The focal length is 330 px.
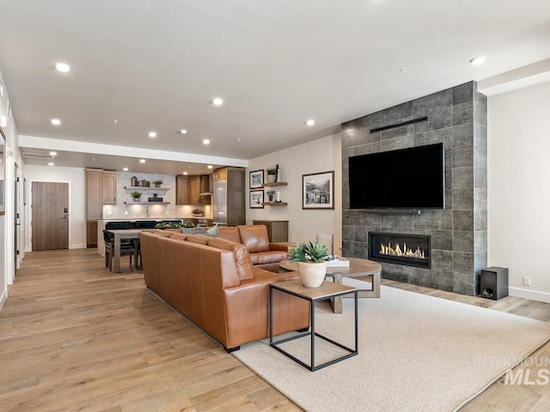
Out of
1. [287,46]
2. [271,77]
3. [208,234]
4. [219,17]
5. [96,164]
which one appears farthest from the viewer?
[96,164]

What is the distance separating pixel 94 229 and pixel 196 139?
5229mm

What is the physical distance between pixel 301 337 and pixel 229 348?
682 mm

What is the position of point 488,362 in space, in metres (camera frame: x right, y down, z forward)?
(1.60, 1.18, 2.46)

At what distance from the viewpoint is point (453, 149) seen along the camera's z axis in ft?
14.5

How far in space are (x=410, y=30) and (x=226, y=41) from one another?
67.0 inches

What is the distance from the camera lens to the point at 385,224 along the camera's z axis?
17.4 feet

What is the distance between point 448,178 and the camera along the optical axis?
4.49 meters

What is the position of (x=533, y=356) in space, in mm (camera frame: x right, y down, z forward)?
(2034, 1189, 2579)

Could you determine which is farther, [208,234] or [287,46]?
[208,234]

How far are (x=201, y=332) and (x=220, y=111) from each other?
3524 mm

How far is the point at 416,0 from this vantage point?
256 centimetres

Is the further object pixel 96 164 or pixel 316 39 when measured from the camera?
pixel 96 164

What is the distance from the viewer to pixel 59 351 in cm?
272

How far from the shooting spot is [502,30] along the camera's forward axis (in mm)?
3026

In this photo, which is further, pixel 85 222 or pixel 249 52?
pixel 85 222

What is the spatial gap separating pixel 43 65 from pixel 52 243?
7.80 metres

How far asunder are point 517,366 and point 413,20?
113 inches

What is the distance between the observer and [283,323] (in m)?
2.89

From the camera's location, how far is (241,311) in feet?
8.74

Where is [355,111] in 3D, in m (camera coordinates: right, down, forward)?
(1.31, -1.55, 5.38)

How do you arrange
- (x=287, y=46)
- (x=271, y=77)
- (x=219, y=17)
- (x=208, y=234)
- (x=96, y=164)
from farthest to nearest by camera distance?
(x=96, y=164)
(x=208, y=234)
(x=271, y=77)
(x=287, y=46)
(x=219, y=17)

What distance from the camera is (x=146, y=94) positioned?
449 centimetres
